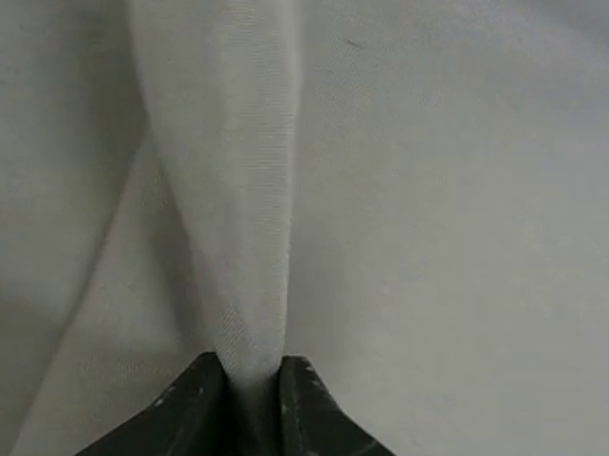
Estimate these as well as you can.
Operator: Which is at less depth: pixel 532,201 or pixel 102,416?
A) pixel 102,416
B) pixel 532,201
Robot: A)
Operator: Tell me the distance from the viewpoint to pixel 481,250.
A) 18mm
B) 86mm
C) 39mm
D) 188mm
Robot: D)
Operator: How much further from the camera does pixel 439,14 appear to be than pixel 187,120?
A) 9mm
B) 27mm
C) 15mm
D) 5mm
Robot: B)
